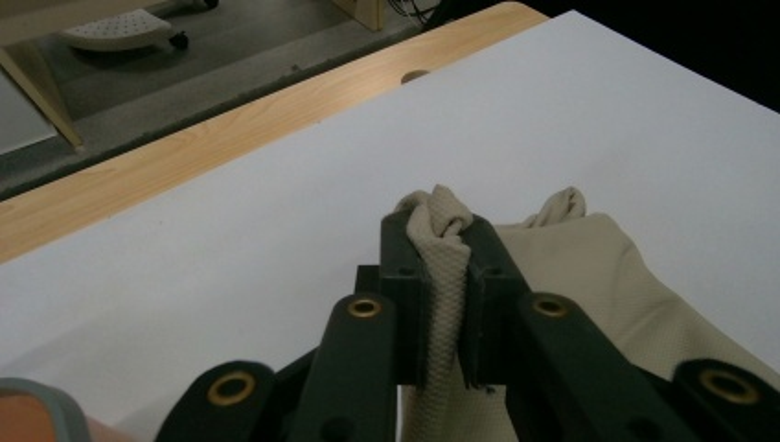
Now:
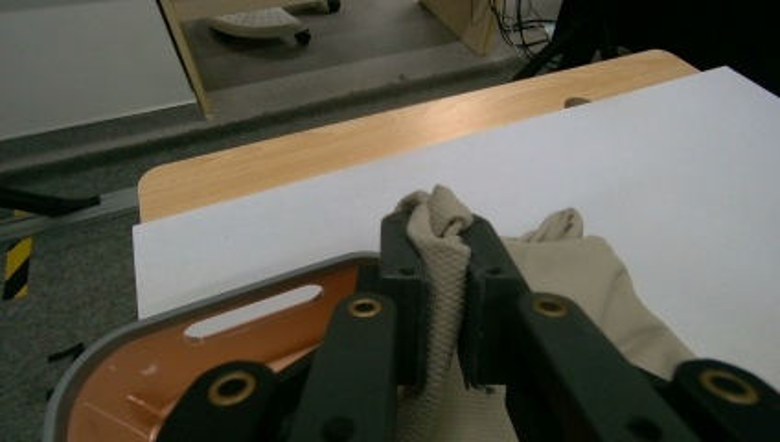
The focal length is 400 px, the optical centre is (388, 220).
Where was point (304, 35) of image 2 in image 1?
[180, 39]
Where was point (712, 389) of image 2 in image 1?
on the gripper
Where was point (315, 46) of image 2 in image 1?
[196, 49]
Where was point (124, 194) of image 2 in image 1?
out of view
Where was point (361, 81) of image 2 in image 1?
[250, 80]
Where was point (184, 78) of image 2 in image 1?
[33, 110]
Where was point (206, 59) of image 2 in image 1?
[70, 83]
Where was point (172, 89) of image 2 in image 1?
[19, 127]
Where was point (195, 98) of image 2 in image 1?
[55, 130]
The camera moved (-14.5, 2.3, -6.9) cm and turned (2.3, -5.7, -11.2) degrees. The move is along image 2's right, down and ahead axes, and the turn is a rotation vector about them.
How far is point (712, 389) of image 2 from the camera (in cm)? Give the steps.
Same point in image 1: it moves with the camera, so can't triangulate
Depth ≈ 5.4 cm
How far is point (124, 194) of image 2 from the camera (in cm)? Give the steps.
Same point in image 1: out of view, so can't triangulate
Depth ≈ 116.4 cm
